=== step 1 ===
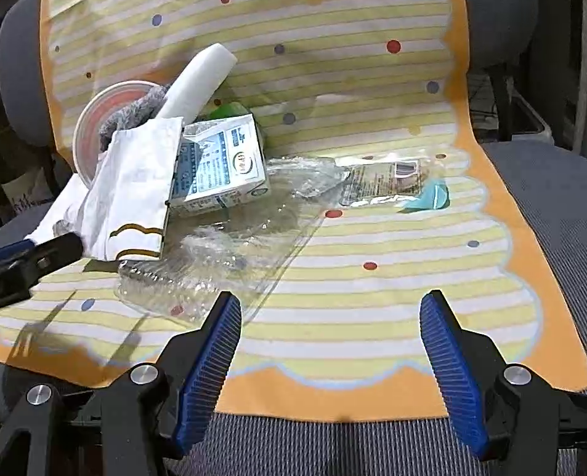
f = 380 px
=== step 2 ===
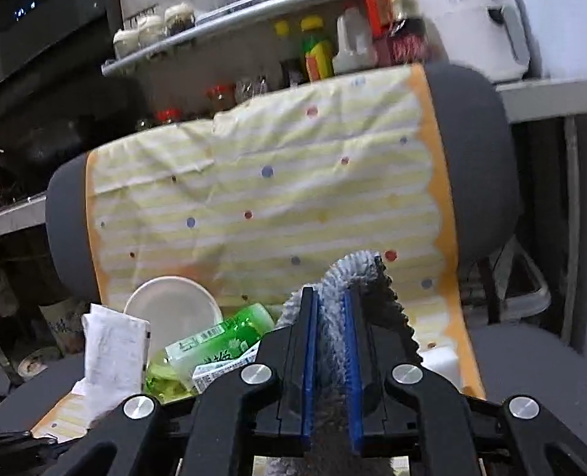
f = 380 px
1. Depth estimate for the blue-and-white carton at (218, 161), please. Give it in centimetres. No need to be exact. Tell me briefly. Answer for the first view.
That's 30 cm.
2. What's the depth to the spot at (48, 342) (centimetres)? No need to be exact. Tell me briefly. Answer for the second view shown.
The depth is 140 cm.
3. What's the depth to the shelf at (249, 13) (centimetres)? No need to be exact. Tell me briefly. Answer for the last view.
Roughly 77 cm from the viewpoint.
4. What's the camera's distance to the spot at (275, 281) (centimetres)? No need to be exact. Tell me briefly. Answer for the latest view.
I'd estimate 51 cm.
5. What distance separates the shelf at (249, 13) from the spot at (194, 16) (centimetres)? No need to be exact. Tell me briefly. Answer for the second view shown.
Looks like 18 cm.
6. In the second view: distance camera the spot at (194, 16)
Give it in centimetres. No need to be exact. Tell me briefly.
I'd estimate 84 cm.
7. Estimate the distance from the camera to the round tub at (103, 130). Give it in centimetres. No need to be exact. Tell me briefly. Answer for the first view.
The round tub at (103, 130) sits about 34 cm away.
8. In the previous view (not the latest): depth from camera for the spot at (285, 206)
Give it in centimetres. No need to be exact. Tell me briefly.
Roughly 35 cm from the viewpoint.
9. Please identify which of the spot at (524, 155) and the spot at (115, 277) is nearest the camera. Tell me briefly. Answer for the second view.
The spot at (115, 277) is in front.
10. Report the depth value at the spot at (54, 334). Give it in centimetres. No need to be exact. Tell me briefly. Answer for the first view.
Around 27 cm.
